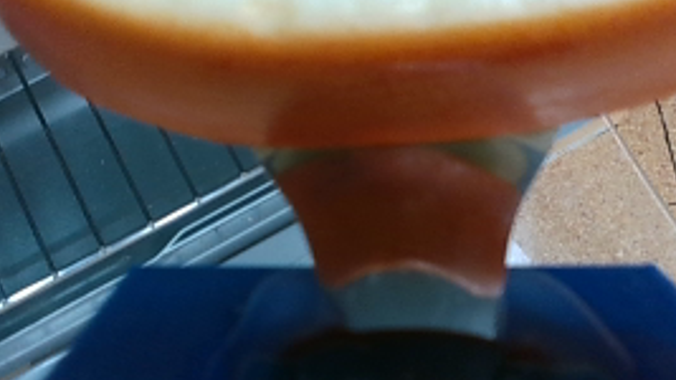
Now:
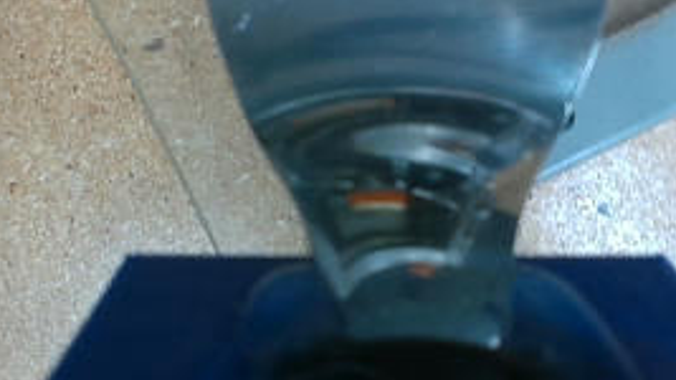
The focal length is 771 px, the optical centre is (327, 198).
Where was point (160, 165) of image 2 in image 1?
out of view
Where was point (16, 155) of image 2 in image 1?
out of view
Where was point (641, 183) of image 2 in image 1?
out of view
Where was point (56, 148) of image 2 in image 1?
out of view
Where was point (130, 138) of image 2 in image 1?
out of view
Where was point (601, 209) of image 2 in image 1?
out of view
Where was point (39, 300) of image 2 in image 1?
out of view
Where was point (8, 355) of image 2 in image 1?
out of view
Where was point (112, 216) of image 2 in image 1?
out of view
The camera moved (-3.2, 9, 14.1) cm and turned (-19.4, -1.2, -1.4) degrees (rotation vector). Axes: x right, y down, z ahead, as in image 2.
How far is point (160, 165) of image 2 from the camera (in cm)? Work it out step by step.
Match in image 1: out of view, so can't triangulate
Depth by eye ≈ 25.1 cm
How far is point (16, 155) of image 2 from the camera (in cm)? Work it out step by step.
Match in image 1: out of view, so can't triangulate
Depth by eye ≈ 25.5 cm
